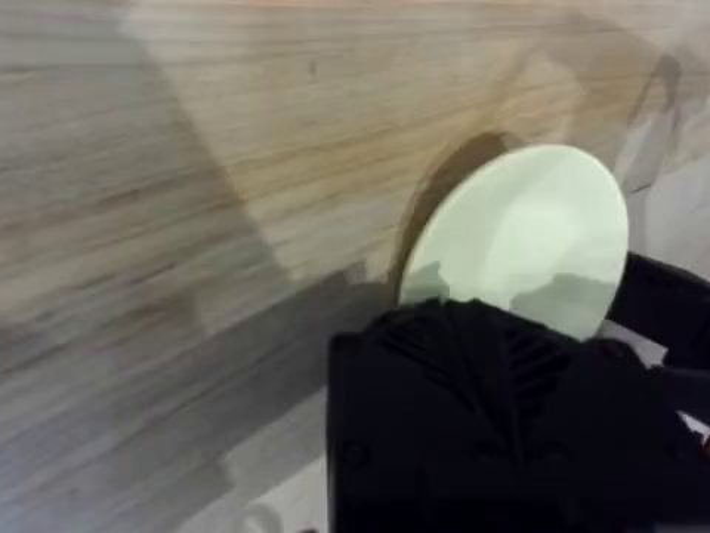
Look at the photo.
The spot at (277, 320) lies at roughly six inches from the camera.
The spot at (298, 397) lies at roughly seven inches from the camera.
When the spot at (323, 456) and the spot at (83, 322) are compared by camera distance, the farther is the spot at (323, 456).
The spot at (262, 474) sits seven inches from the camera.
The estimated depth of the spot at (490, 62) from the camera is eight inches.
